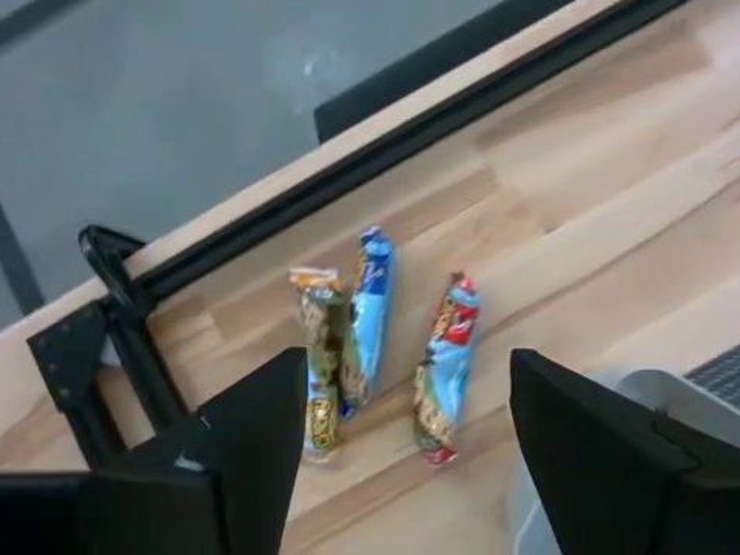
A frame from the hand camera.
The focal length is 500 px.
Which of the two, the point at <37, 67> or the point at <526, 195>, is further from the camera?
A: the point at <37, 67>
B: the point at <526, 195>
A
Estimate how far from the lens the point at <566, 418> is.
A: 0.1 feet
B: 0.3 feet
B
how far away is the point at <560, 173> from the camera in this shot
A: 3.7 feet
B: 2.0 feet
C: 1.1 feet
C
Measure the straight-line distance from the point at <526, 195> to the point at <37, 67>.
A: 4.9 feet
B: 10.6 feet
A
What is the depth value of the point at <26, 262>?
A: 4.3 feet
B: 7.0 feet
A
what depth is the point at <127, 76> at
A: 4.2 feet
B: 2.1 feet
A
Please give distance of the point at <188, 53> from the point at <566, 418>.
A: 4.7 feet
B: 7.2 feet
A
